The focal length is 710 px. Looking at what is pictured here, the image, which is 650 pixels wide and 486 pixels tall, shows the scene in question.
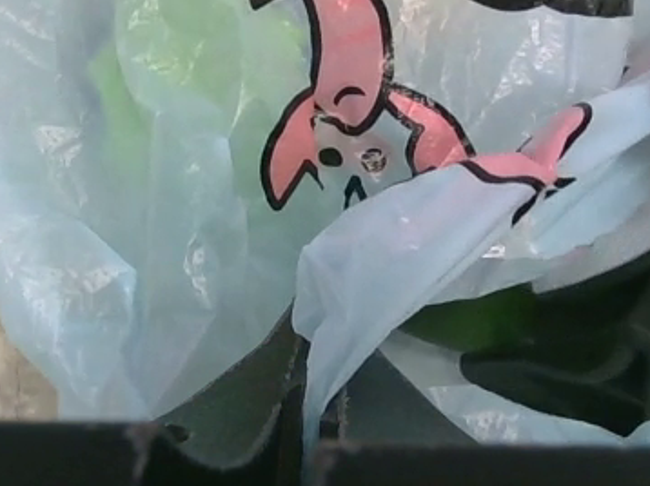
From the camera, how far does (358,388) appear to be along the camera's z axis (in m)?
0.093

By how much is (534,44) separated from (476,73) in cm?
1.5

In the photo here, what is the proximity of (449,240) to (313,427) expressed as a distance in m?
0.042

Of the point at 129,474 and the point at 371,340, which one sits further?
the point at 371,340

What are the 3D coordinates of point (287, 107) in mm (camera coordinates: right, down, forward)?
(-9, -32, 167)

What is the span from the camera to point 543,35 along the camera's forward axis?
155mm

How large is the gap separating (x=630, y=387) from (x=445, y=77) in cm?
9.0

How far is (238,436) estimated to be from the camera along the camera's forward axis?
3.02 inches

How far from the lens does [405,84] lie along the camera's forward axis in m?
0.157

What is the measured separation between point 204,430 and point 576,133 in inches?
3.34

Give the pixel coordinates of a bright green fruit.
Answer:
[171, 37]

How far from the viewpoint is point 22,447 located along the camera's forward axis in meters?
0.034

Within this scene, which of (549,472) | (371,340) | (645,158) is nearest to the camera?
(549,472)

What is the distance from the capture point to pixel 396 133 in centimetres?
15.9

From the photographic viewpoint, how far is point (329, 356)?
104mm

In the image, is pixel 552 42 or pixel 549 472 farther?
pixel 552 42

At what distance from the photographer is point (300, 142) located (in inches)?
6.60

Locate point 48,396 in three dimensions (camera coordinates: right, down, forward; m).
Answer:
(-0.087, 0.048, 0.228)
